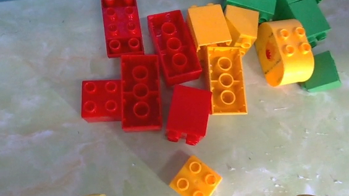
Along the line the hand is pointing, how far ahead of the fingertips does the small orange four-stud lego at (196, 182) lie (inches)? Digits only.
2.9
